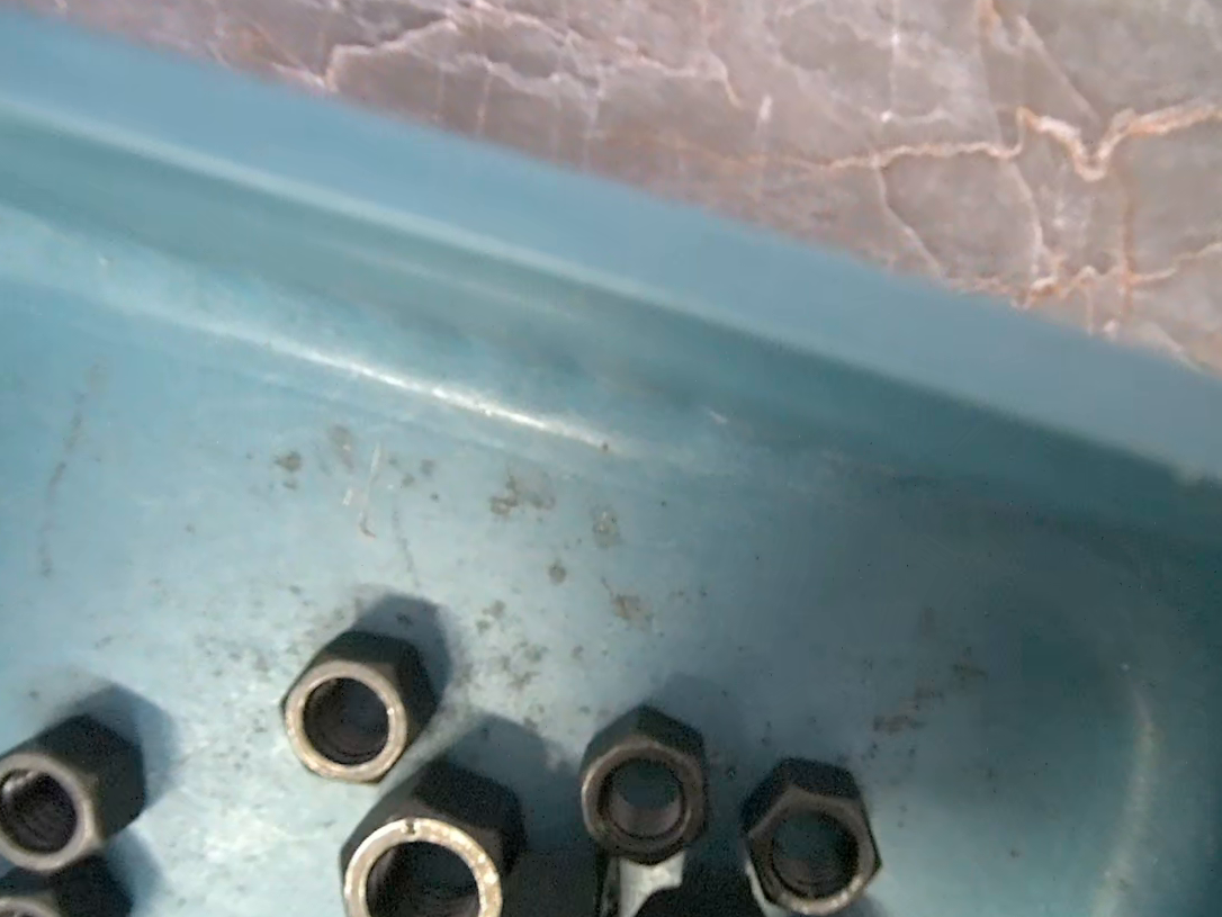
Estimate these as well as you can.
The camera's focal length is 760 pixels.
[INFO] breadth of the small black hexagonal metal nut at [646, 779]: 1.7 centimetres
[INFO] the small black hexagonal metal nut at [646, 779] range from camera: 11.0 centimetres
